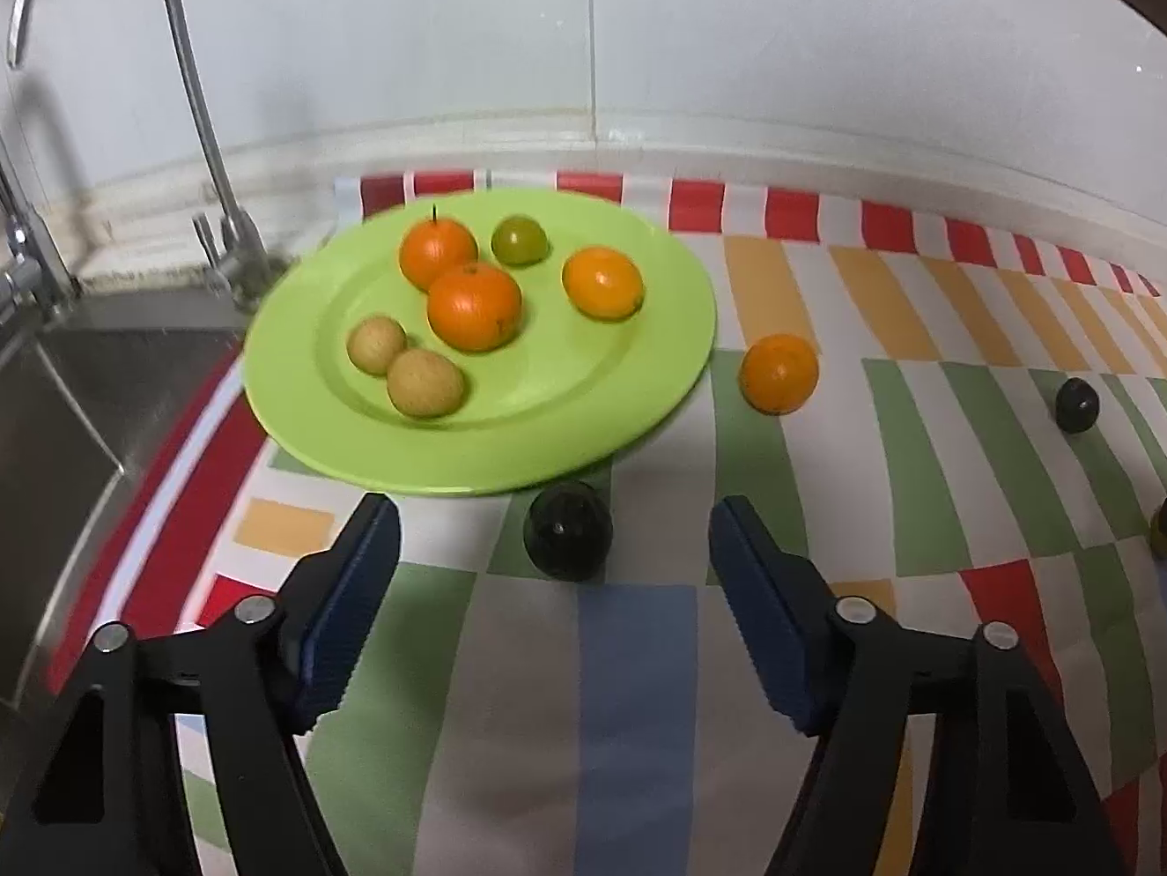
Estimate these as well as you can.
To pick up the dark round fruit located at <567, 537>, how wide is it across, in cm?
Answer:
It measures about 2.6 centimeters.
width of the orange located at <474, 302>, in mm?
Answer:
About 39 millimeters.
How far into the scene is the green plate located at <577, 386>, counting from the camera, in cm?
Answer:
Its depth is about 21.3 centimeters.
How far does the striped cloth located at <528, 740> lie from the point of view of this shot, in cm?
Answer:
Close to 12.0 centimeters.
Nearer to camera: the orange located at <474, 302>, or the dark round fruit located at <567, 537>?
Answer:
The nearer one is the dark round fruit.
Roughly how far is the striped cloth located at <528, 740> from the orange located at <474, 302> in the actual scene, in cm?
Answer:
I get 16.0 centimeters.
